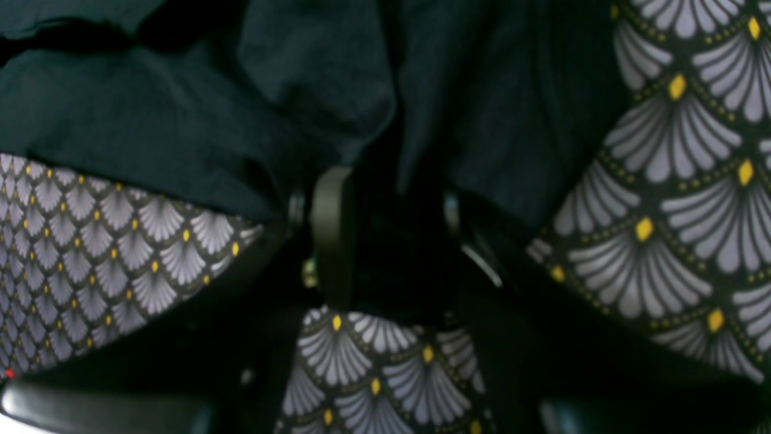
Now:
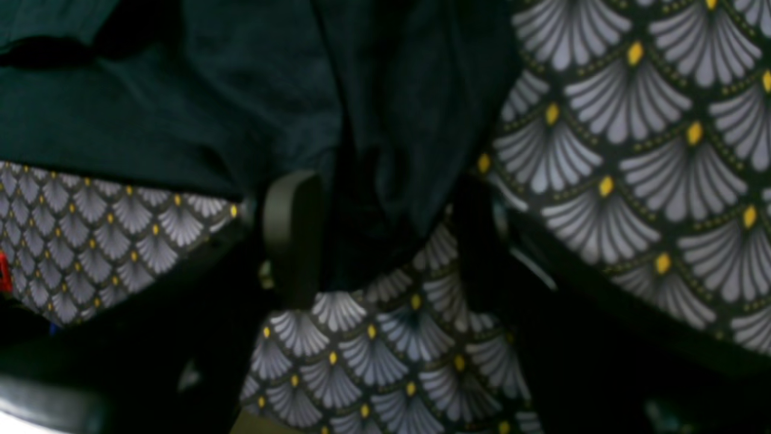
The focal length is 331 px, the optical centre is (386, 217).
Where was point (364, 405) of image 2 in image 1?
out of view
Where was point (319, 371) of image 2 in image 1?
out of view
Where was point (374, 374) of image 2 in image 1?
out of view
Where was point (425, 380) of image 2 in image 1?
out of view
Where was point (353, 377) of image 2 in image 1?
out of view
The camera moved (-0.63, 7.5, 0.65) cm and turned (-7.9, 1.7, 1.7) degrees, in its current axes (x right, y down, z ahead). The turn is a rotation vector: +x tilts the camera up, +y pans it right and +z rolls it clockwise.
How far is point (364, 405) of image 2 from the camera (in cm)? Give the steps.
Same point in image 1: out of view, so can't triangulate
Depth by eye ~ 15.0 cm
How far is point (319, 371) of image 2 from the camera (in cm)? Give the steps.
Same point in image 1: out of view, so can't triangulate
Depth by eye ~ 15.6 cm
